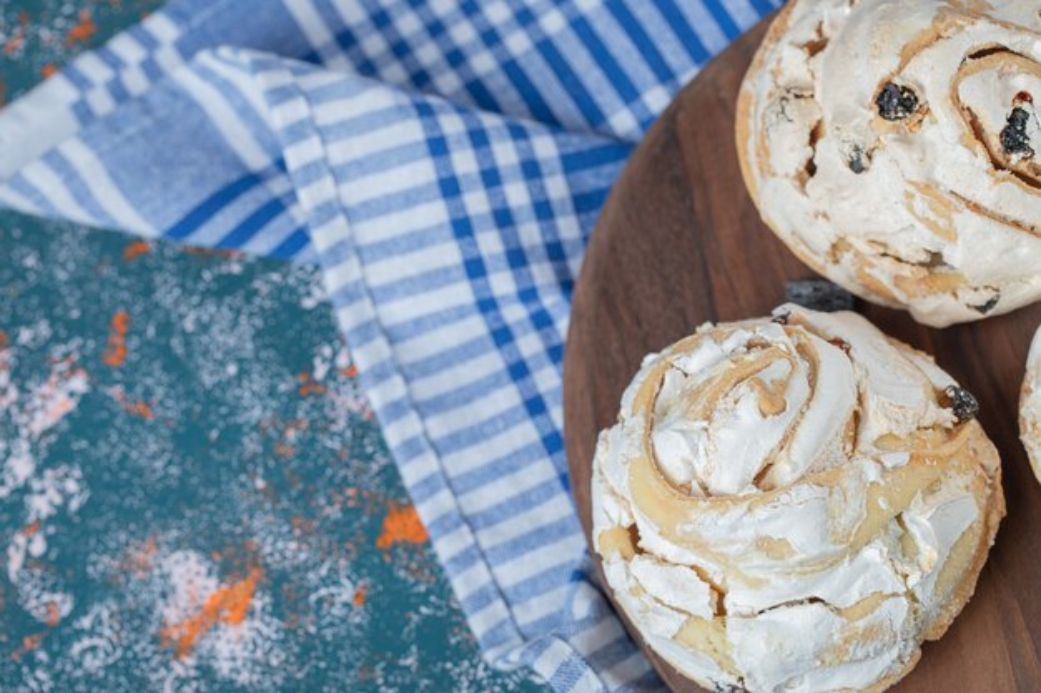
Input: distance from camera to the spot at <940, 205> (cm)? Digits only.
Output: 37
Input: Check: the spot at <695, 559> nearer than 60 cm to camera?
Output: Yes
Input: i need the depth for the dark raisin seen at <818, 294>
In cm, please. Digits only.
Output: 41
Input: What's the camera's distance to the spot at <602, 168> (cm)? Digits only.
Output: 46
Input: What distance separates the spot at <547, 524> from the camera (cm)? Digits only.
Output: 45
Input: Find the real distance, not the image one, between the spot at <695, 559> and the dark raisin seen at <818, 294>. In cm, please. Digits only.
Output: 6
